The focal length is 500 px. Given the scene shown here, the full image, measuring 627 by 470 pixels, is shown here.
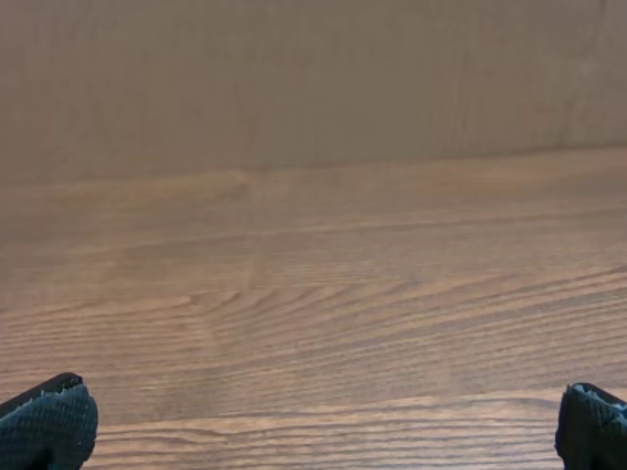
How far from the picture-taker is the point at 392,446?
27.6cm

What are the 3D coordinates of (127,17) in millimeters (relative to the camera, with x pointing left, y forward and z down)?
(193, 513, -225)

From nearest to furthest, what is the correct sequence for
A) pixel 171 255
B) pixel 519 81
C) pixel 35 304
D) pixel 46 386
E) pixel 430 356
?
pixel 46 386 < pixel 430 356 < pixel 35 304 < pixel 171 255 < pixel 519 81

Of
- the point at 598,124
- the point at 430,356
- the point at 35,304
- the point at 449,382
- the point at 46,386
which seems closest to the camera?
the point at 46,386

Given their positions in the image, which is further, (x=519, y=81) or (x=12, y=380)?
(x=519, y=81)

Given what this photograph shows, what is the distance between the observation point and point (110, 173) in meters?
0.619

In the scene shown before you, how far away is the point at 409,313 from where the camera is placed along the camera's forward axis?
0.372 m

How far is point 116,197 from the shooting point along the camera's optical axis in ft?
1.873

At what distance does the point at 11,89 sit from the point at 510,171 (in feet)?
1.890

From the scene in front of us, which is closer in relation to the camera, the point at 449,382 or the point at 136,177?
the point at 449,382

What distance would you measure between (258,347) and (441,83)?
0.387m

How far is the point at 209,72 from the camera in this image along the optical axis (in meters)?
0.551

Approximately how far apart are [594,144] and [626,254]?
266 millimetres

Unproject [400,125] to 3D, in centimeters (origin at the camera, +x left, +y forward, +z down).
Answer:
(-10.6, 60.0, -13.3)

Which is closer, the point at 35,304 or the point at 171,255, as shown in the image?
the point at 35,304

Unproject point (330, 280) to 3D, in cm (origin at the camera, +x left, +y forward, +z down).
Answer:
(-1.4, 41.4, 3.7)

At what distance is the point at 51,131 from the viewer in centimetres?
58.3

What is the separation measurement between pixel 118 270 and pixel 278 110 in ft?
0.853

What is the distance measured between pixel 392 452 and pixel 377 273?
16.9cm

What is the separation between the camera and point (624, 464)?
0.247 feet

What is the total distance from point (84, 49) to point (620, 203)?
1.923 feet

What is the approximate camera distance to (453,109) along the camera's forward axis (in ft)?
1.937

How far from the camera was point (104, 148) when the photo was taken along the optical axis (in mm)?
599
